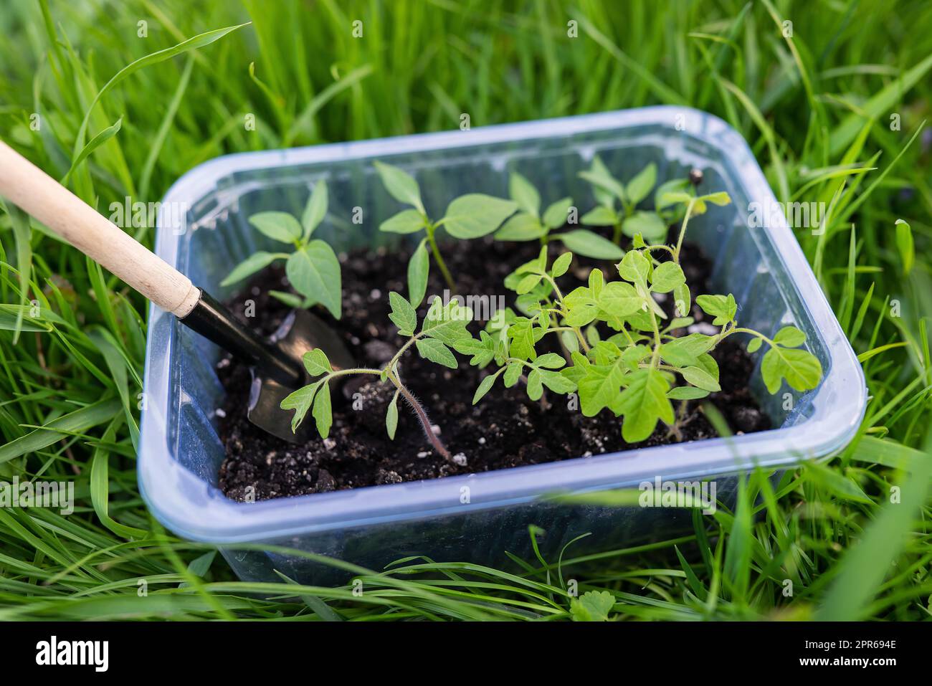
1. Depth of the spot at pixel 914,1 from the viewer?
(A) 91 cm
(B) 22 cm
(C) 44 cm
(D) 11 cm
C
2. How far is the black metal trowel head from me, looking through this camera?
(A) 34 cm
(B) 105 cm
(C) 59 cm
A
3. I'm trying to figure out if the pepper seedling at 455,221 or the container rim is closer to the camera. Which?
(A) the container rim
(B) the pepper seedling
A
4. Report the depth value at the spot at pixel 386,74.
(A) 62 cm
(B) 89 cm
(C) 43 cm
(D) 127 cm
C
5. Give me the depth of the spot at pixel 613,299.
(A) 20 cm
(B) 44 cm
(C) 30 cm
C
